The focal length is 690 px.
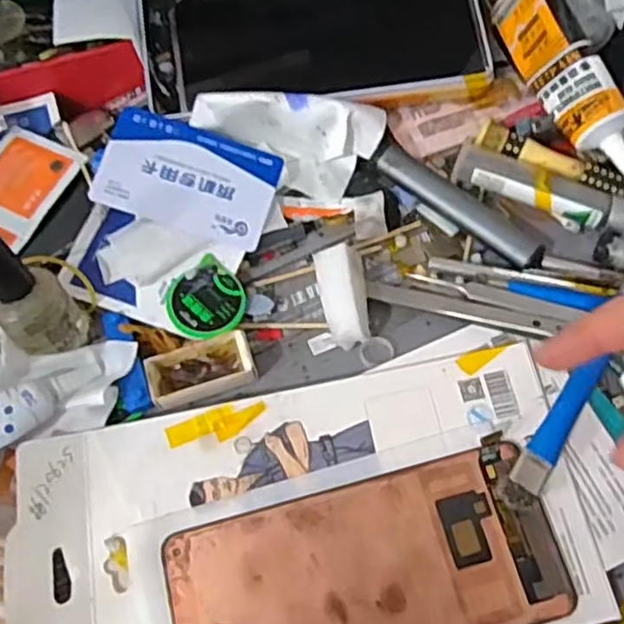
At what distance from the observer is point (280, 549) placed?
0.28 m

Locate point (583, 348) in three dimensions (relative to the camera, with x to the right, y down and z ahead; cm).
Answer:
(10.6, 1.4, 26.5)

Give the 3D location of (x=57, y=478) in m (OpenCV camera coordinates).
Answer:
(-0.111, 0.073, 0.303)

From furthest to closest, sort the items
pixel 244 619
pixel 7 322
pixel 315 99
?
pixel 315 99
pixel 7 322
pixel 244 619

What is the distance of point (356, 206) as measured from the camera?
0.35 meters

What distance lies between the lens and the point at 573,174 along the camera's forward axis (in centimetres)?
34.8

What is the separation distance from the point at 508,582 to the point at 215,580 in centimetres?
11.8

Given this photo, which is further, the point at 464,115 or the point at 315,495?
the point at 464,115

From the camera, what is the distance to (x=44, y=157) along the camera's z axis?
1.231ft

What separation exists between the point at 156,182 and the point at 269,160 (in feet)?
0.19

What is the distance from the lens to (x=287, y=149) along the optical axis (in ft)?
1.22

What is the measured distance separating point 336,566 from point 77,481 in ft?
0.39

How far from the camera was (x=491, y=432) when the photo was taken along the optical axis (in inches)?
11.63

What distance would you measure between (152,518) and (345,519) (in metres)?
0.08

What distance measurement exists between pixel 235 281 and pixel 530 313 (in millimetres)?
142

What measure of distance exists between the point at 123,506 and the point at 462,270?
193 millimetres

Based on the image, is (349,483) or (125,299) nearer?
(349,483)

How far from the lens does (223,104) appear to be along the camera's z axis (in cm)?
34.9

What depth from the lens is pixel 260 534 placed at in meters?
0.29

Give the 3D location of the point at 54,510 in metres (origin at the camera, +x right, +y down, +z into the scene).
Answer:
(-0.110, 0.085, 0.297)

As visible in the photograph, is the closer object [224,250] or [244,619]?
[244,619]

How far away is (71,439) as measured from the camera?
1.025 ft

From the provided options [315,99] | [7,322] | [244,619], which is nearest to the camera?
[244,619]
